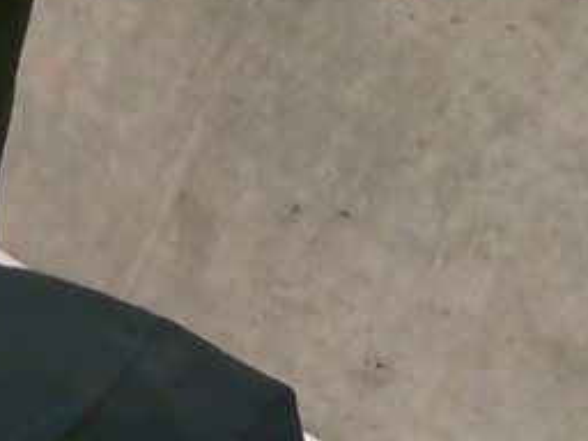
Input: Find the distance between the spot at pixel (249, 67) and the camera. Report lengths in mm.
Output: About 699 mm from the camera.
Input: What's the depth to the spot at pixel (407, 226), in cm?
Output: Maybe 67.2 cm.
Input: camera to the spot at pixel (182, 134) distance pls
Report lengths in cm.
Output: 72.3 cm or so.
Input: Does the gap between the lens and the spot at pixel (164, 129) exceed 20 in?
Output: yes
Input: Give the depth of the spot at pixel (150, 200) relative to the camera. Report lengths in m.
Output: Maybe 0.738 m.
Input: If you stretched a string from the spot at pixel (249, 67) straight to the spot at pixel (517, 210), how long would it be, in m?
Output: Best guess: 0.228 m.
